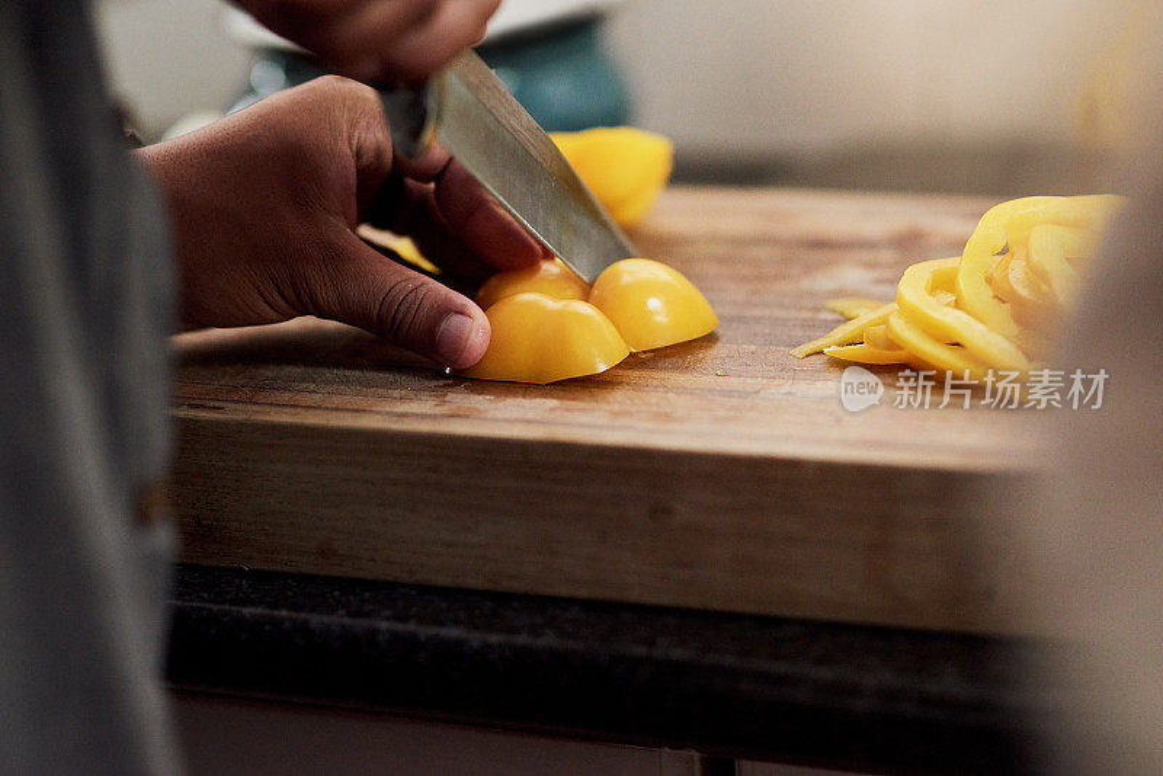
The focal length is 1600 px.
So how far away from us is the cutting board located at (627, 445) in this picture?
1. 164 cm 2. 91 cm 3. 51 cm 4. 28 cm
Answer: 3
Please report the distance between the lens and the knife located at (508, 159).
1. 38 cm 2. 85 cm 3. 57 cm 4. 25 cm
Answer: 3
